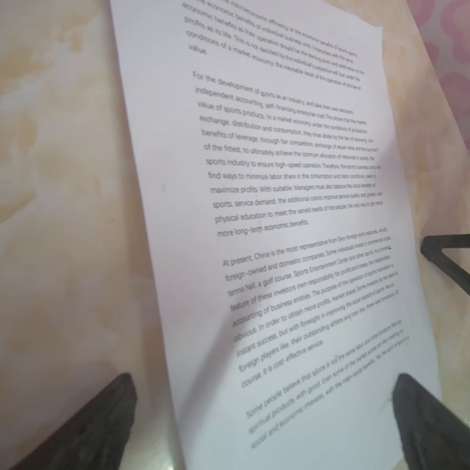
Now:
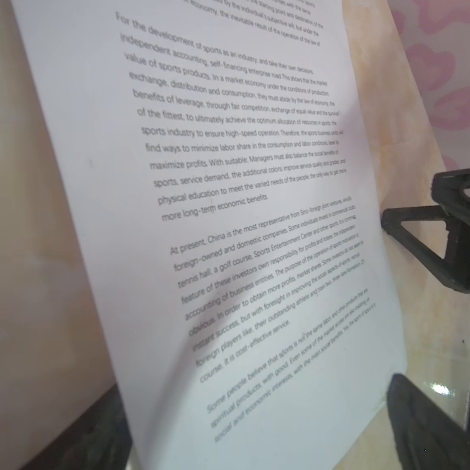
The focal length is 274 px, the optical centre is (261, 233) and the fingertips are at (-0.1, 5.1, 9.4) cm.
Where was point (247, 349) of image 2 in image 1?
[283, 362]
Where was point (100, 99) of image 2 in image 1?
[178, 138]
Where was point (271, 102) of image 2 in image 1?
[315, 138]
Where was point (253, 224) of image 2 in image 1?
[294, 245]
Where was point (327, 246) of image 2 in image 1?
[362, 273]
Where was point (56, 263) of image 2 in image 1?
[141, 279]
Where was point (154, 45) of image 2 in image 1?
[221, 93]
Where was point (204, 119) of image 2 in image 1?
[257, 151]
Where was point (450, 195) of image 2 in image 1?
out of view
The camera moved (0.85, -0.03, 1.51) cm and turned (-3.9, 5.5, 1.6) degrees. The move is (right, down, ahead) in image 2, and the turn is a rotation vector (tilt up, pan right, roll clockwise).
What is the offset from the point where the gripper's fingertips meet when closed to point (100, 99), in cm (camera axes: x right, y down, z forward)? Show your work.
Match in image 1: (178, 138)
Lens distortion: small
Without the rotation = (178, 138) rotated by (3.9, -5.5, -1.6) degrees = (143, 116)
Disparity in x = 143 − 100 = 43 px
Pixels from centre = 143 − 261 = -118 px
Depth = (focal length × move right − pixels from centre × move ahead) / disparity = (274 × 0.85 − (-118) × 1.51) / 43 = (232.9 − (-178.18)) / 43 = 411.08 / 43 = 9.6 cm
Right of the camera ≈ -5.6 cm
Down from the camera ≈ -4.4 cm
Offset = (right, down, depth) − fingertips = (-5.6, -4.4, 9.6) − (-0.1, 5.1, 9.4) = (-5.5, -9.5, 0.2) cm
Is that point where the fingertips would close? no
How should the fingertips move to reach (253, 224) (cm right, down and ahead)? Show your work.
Match in image 1: (294, 245)
Lens distortion: small
Without the rotation = (294, 245) rotated by (3.9, -5.5, -1.6) degrees = (268, 226)
Disparity in x = 268 − 253 = 15 px
Pixels from centre = 268 − 261 = 7 px
Depth = (focal length × move right − pixels from centre × move ahead) / disparity = (274 × 0.85 − 7 × 1.51) / 15 = (232.9 − 10.57) / 15 = 222.33 / 15 = 14.8 cm
Right of the camera = (x − centre x) × depth / focal length = (253 − 261) × 14.8 / 274 = -0.4 cm
Down from the camera = (y − centre y) × depth / focal length = (224 − 233) × 14.8 / 274 = -0.5 cm
Offset = (right, down, depth) − fingertips = (-0.4, -0.5, 14.8) − (-0.1, 5.1, 9.4) = (-0.3, -5.6, 5.4) cm
Is that point where the fingertips would close? no
